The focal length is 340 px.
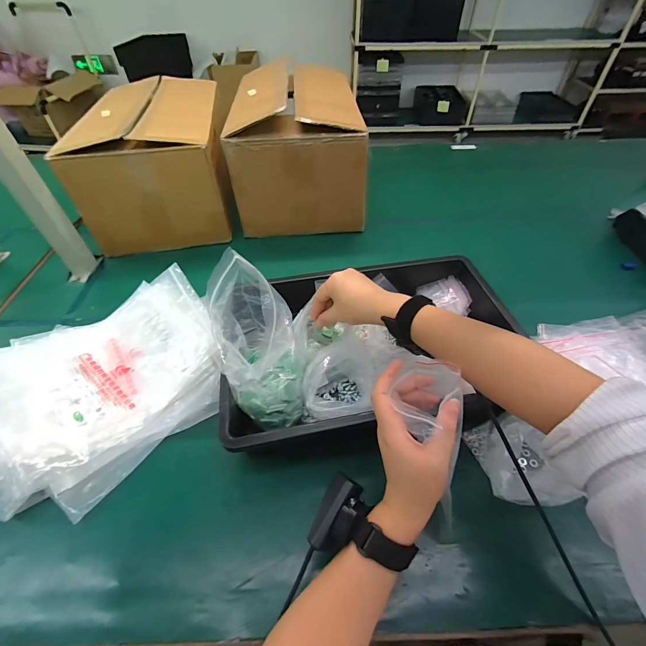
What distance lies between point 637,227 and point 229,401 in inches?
37.01

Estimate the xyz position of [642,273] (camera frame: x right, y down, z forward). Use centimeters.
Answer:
(68.4, -10.6, 70.2)

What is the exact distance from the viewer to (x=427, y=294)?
62.8 cm

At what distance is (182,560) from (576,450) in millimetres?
425

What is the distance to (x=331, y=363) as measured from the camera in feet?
1.547

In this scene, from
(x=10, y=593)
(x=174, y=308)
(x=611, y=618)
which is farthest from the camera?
(x=174, y=308)

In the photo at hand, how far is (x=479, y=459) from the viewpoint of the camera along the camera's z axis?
1.463 ft

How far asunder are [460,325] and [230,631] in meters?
0.389

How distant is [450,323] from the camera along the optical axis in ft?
1.214

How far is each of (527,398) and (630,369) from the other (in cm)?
33.2

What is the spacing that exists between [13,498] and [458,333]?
56.0 centimetres

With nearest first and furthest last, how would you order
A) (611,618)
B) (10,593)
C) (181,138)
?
(611,618)
(10,593)
(181,138)

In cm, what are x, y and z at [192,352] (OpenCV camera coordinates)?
(-19.2, 4.3, 50.2)

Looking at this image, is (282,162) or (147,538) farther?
(282,162)

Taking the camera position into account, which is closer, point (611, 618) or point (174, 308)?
point (611, 618)

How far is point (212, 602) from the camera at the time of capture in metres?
0.361

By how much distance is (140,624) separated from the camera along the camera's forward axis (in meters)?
0.346

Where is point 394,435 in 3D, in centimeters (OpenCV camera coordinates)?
(7.0, 10.9, 32.4)

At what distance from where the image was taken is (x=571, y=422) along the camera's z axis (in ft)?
0.886

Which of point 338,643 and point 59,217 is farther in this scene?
point 59,217

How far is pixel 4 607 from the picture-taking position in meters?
0.357

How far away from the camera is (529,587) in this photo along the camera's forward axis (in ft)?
1.275

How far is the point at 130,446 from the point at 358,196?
0.663m
